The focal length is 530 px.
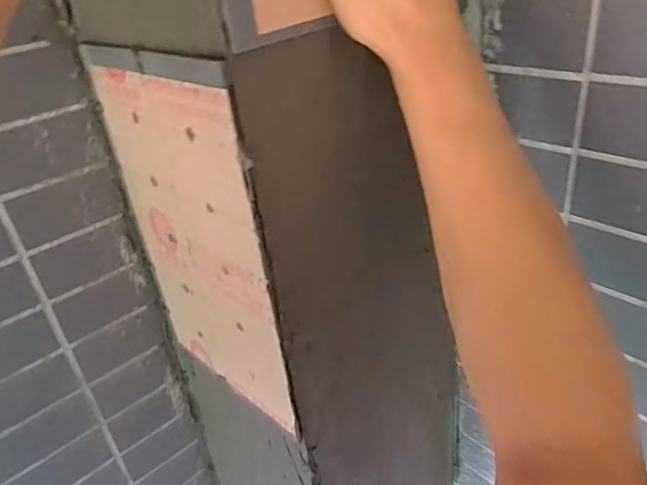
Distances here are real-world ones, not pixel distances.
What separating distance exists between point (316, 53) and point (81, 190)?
9.55 inches

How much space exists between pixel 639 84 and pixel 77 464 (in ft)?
1.86

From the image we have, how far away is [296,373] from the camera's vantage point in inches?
15.42

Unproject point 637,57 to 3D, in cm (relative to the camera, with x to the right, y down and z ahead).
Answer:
(18.2, -10.8, 30.7)

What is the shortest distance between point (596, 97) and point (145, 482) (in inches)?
22.52

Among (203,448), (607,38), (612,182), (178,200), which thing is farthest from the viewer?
(203,448)

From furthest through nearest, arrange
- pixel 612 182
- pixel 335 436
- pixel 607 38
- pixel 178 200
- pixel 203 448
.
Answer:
pixel 203 448 > pixel 335 436 > pixel 178 200 > pixel 612 182 > pixel 607 38

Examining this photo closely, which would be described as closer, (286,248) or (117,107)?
(286,248)

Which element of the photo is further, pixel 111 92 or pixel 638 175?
pixel 111 92

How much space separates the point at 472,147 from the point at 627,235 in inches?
5.98

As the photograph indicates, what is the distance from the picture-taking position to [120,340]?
1.669 ft

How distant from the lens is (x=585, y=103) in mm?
342

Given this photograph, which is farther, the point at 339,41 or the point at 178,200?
the point at 178,200

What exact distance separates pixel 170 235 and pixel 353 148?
0.562ft

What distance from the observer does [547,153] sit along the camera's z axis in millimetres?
375

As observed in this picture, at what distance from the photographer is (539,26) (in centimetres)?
34.4

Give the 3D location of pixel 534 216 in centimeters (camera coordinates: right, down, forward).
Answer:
(11.4, -1.4, 28.7)

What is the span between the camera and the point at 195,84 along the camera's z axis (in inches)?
11.78

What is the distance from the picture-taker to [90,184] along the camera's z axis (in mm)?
443

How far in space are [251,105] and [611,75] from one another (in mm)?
219

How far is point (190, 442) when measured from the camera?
24.22 inches

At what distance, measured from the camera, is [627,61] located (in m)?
0.31

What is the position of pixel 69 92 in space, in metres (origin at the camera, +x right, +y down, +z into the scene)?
(-0.199, -0.117, 0.415)
